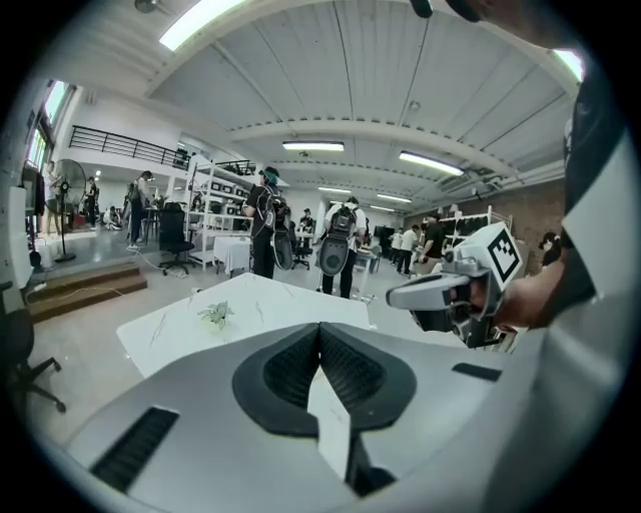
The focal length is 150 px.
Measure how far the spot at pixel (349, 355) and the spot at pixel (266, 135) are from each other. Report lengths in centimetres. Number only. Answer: 343.3
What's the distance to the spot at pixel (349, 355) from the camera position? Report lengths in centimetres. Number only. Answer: 8.0
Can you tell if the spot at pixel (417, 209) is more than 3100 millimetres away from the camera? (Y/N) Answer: Y.
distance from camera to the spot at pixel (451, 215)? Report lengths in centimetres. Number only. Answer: 304.7
